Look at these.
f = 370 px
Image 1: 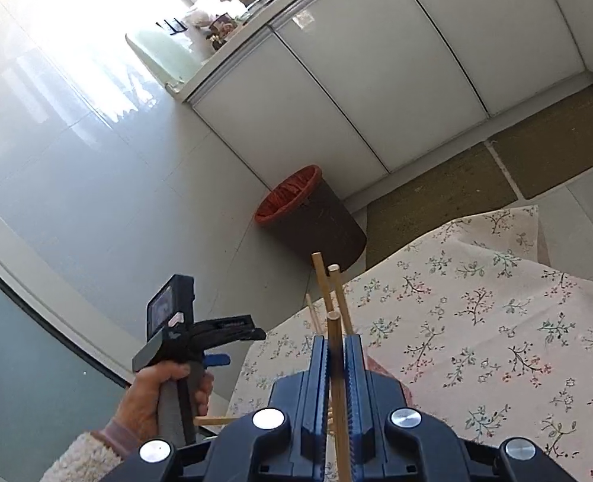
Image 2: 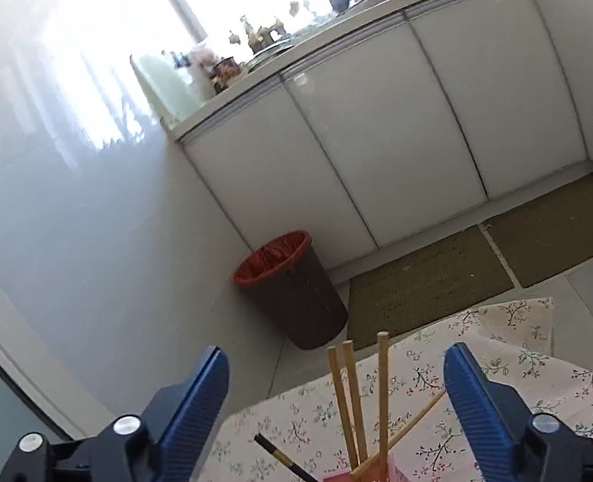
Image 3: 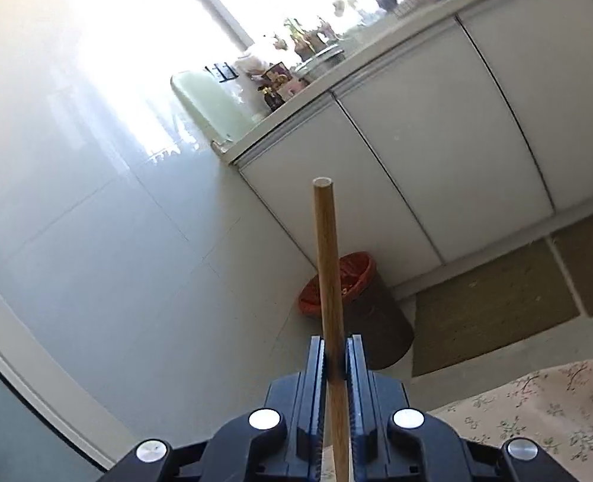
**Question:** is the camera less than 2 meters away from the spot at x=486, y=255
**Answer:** yes

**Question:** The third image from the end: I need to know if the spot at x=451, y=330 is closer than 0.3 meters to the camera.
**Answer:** no

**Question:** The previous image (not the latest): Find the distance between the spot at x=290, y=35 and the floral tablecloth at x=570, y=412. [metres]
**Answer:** 1.665

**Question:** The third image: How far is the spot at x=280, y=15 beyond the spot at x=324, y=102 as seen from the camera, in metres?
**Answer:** 0.499

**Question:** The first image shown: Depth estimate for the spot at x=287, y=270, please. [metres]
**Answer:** 1.246

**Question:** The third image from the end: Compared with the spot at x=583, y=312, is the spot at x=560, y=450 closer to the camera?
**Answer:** yes

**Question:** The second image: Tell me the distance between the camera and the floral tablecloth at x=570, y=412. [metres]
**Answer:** 0.269

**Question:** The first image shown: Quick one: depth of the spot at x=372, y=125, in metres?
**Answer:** 1.140

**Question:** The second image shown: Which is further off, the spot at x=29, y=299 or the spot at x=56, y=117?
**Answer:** spot at x=56, y=117

